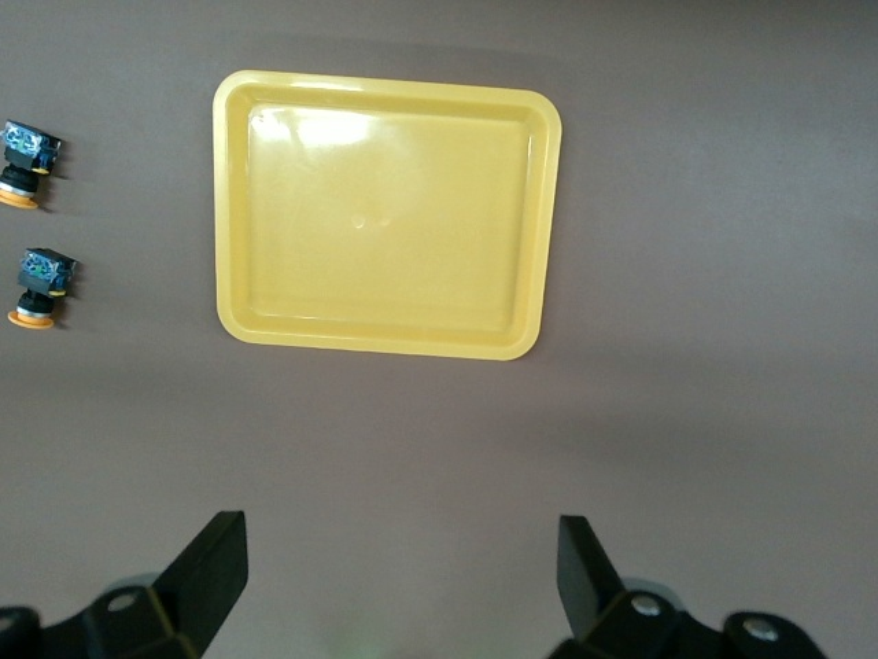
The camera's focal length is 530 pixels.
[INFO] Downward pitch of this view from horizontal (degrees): 78°
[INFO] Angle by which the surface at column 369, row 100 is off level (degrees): 67°
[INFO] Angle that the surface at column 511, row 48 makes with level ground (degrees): 0°
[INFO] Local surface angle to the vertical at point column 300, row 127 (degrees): 89°
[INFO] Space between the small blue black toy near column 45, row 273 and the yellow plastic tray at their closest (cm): 16.0 cm
